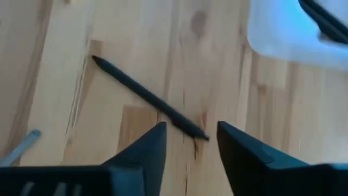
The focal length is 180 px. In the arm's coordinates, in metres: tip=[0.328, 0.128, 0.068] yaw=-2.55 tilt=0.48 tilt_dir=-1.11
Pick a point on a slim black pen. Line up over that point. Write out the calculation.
Slim black pen: pixel (149, 100)
Going straight down, the gripper lands at: (182, 124)
Error right in the picture ≈ -0.034 m
Error up in the picture ≈ 0.025 m
Picture right, in the arm's axes = (cos(yaw), sin(yaw)) = (cos(-2.55), sin(-2.55)) = (-0.830, -0.558)
Picture up, in the arm's axes = (-sin(yaw), cos(yaw)) = (0.558, -0.830)
Move = error right × picture right + error up × picture up = -0.034 × (-0.830, -0.558) + 0.025 × (0.558, -0.830) = (0.042, -0.002) m
Goal = tip + move = (0.328, 0.128) + (0.042, -0.002) = (0.370, 0.126) m
Length of the move = √(0.042² + (-0.002)²) = 0.042 m
Lined up to begin with (within 0.02 m)? 0.042 ≥ 0.02, so no
